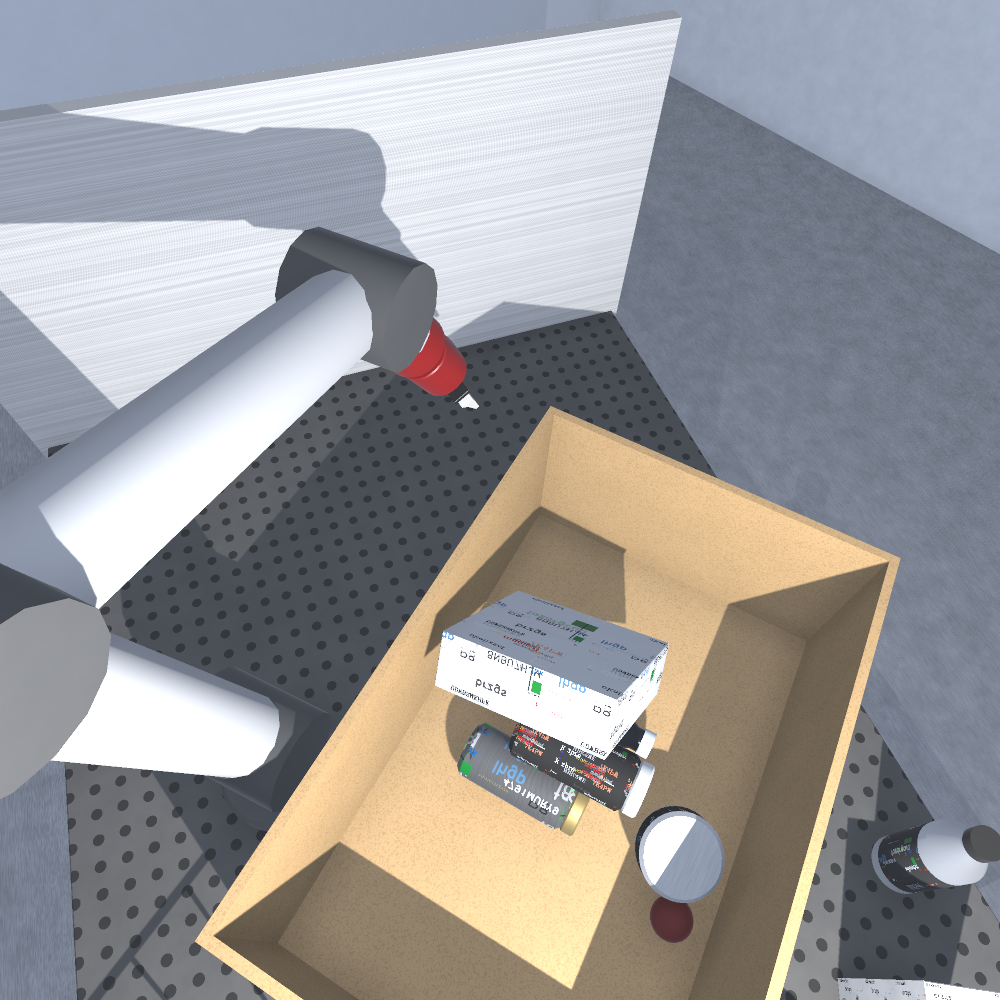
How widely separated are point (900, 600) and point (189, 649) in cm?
164.8

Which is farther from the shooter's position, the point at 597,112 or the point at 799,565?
the point at 597,112

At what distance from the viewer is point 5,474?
6.286ft

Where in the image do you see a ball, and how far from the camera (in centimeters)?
[671, 920], 71.7 centimeters

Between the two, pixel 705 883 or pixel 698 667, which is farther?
pixel 698 667

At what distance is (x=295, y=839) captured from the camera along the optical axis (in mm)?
634

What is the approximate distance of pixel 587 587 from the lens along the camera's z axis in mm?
955

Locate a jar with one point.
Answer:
(519, 781)

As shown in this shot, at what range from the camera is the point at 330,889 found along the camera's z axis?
75.8cm

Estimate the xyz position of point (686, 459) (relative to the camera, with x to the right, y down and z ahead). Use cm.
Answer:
(27.6, -6.0, 107.7)

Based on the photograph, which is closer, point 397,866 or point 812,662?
point 397,866

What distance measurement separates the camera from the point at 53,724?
33.8 centimetres

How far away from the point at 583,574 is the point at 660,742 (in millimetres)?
230

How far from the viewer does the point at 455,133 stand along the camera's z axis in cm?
87.9

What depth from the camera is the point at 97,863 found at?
76.7 centimetres

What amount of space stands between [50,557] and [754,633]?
807 mm

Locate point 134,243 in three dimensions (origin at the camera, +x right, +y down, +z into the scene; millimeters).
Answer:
(-426, -299, 849)

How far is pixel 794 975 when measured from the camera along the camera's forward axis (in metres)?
0.733

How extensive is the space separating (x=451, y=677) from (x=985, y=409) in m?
2.110
